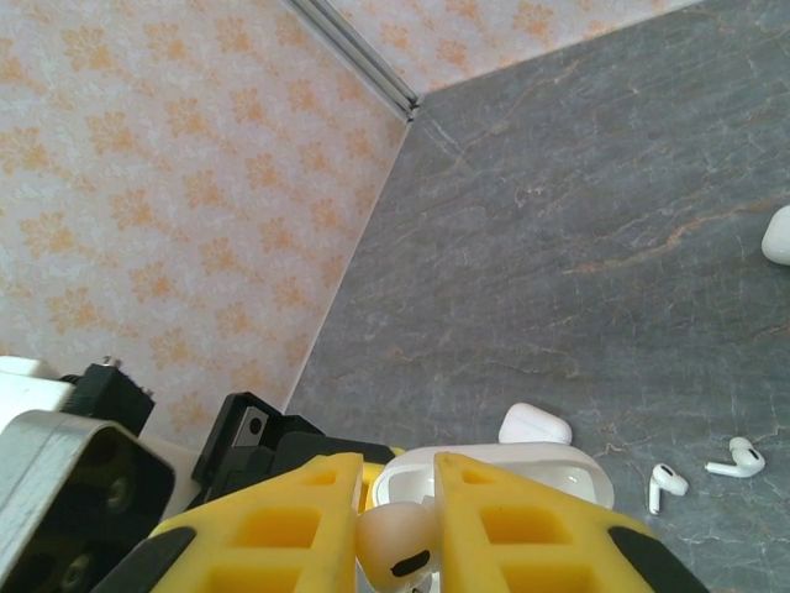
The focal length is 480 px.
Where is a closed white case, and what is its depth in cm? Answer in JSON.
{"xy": [533, 425], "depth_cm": 39.2}
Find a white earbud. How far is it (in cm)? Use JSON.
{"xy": [396, 544], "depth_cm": 8.2}
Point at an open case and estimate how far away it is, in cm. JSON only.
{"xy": [568, 479], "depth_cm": 11.6}
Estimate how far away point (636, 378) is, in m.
0.373
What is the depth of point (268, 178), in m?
0.732
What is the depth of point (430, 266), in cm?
60.4
